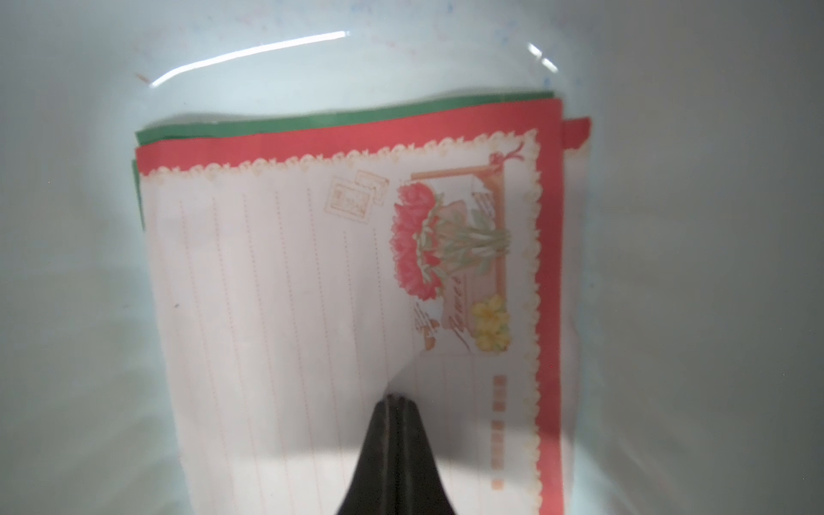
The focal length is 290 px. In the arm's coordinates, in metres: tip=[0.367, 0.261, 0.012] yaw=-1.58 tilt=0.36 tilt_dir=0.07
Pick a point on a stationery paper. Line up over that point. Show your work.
Stationery paper: pixel (356, 263)
Where the gripper would land: (401, 416)
Offset right in the image ~ -0.014 m
Offset up in the image ~ 0.048 m
Image right, in the arm's axes = (cos(yaw), sin(yaw)) = (cos(-1.58), sin(-1.58)) = (-0.009, -1.000)
Image up, in the arm's axes = (-sin(yaw), cos(yaw)) = (1.000, -0.009)
Move = offset right * image right + offset up * image up = -0.014 * (-0.009, -1.000) + 0.048 * (1.000, -0.009) = (0.048, 0.014) m
Goal = tip + move = (0.367, 0.261) + (0.048, 0.014) = (0.415, 0.275) m
Distance to move = sqrt(0.048**2 + 0.014**2) = 0.050 m
Lined up before the move (within 0.02 m)? 0.050 >= 0.02, so no
